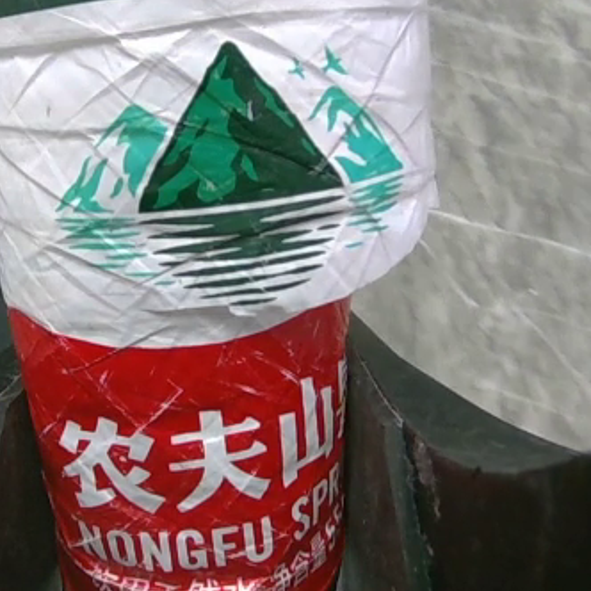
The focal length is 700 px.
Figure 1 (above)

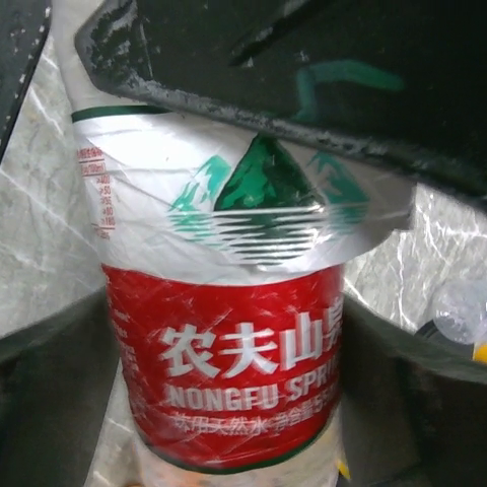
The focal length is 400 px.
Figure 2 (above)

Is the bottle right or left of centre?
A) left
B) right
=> B)
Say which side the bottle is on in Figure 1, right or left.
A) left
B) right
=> A)
